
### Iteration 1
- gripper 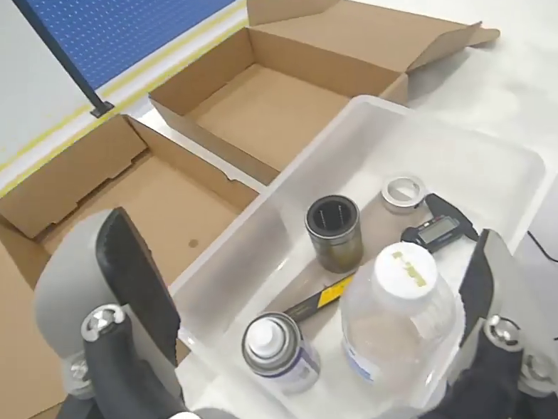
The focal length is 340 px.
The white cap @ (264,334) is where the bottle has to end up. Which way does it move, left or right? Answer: left

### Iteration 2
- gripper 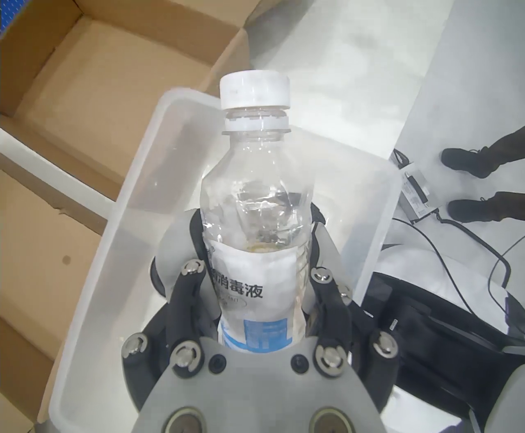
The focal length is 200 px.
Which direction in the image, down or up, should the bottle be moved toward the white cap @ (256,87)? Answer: up
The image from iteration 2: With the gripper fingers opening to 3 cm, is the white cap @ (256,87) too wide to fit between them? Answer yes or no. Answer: no
